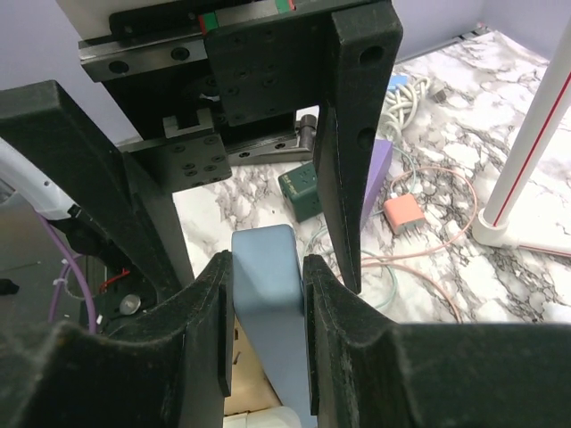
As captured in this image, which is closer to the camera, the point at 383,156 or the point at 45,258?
the point at 383,156

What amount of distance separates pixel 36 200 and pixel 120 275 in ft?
0.54

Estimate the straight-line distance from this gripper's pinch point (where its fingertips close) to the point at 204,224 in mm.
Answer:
417

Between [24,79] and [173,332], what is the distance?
2.317 feet

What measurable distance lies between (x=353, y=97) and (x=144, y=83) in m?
0.08

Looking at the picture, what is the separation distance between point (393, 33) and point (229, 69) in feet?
0.18

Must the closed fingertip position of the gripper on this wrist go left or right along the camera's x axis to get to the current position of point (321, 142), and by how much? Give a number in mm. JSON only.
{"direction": "right", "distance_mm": 21}

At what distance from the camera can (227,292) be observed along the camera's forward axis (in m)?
0.12

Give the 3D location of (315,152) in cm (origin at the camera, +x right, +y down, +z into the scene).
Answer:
(1.3, -3.0, 17.0)

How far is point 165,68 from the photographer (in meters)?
0.13

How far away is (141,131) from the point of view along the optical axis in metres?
0.15

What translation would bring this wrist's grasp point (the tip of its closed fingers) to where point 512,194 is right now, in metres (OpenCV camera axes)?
(0.234, -0.041, 0.204)

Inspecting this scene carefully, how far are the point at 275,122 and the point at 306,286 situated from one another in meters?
0.10

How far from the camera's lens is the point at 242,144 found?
18.3 centimetres

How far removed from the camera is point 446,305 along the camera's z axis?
16.04 inches

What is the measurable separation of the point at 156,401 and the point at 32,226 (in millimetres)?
705

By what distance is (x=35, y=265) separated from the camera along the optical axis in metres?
0.56

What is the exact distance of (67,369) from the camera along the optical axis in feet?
0.13

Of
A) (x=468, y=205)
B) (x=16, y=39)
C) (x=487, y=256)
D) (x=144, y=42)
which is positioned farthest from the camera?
(x=16, y=39)

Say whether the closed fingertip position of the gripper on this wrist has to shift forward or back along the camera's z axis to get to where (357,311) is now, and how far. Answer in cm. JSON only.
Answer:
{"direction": "back", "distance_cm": 6.5}

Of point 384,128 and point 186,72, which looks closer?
point 186,72

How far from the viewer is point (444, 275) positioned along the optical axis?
16.84 inches

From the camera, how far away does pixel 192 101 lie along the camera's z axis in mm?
147

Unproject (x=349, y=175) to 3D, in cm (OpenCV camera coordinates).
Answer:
(2.5, -1.6, 14.2)

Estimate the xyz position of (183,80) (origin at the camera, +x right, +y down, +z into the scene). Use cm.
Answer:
(-4.1, -5.3, 13.7)

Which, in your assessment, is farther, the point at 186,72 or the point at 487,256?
the point at 487,256

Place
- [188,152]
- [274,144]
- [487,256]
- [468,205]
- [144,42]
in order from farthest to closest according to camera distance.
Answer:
[468,205] → [487,256] → [274,144] → [188,152] → [144,42]
